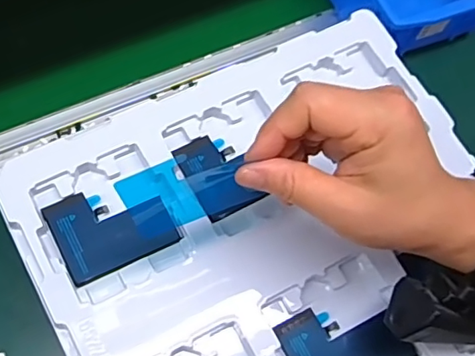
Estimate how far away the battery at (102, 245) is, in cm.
35.9
